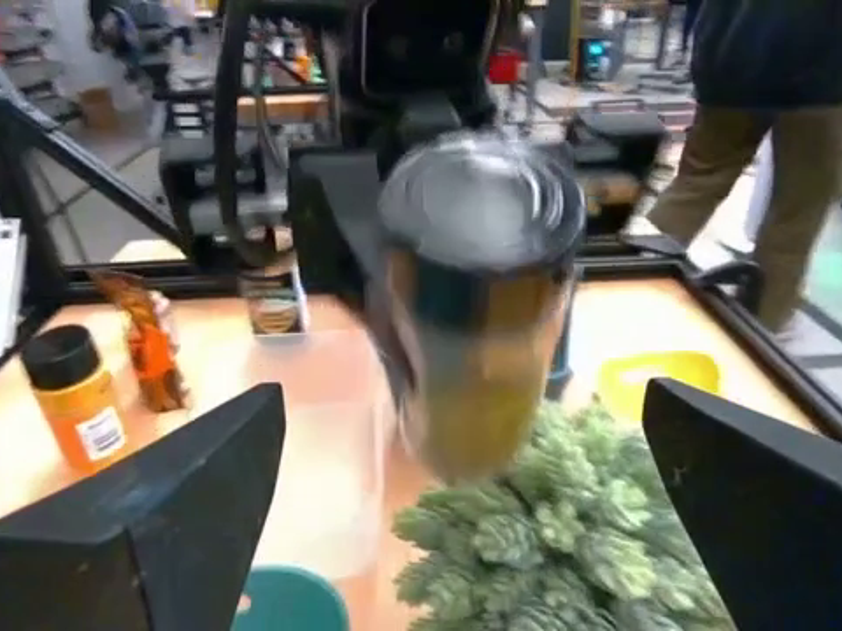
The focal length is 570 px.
Query: In the camera's picture, would you move the gripper up or down to point at the green spiky plant at (546,500)?
Result: Down.
Query: I'm aiming for the green spiky plant at (546,500): left or right from here?
Result: Right.
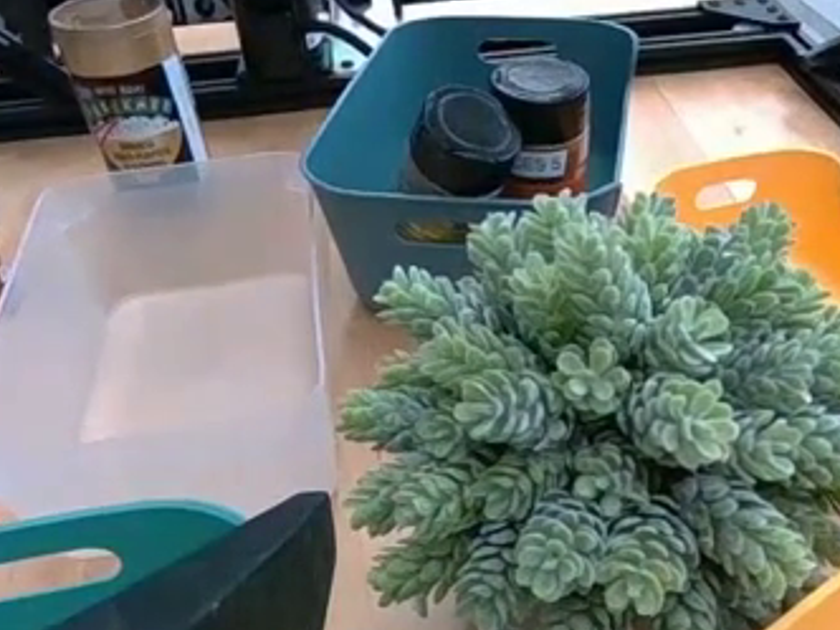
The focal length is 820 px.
Query: I'm aiming for the green plant: left or right from here?
Result: Right.
